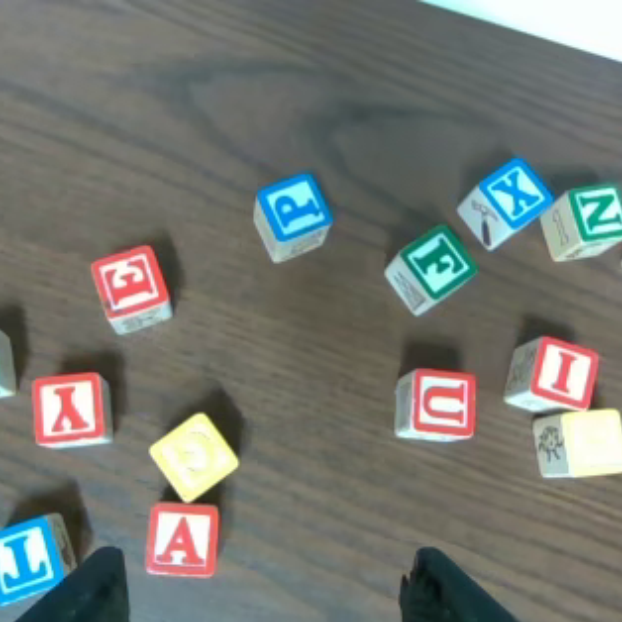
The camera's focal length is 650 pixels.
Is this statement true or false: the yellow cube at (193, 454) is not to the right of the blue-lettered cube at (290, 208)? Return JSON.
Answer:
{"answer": "true"}
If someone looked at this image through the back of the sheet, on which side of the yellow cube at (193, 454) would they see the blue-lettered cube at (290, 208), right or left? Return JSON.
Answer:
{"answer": "left"}
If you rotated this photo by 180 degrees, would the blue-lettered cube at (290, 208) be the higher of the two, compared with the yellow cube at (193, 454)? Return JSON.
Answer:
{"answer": "no"}
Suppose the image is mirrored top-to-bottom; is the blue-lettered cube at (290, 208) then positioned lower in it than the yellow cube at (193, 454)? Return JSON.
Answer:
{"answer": "yes"}
